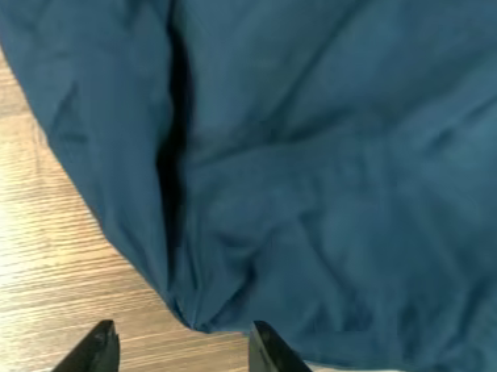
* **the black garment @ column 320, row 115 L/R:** Right.
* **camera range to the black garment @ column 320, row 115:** 27.4 cm.
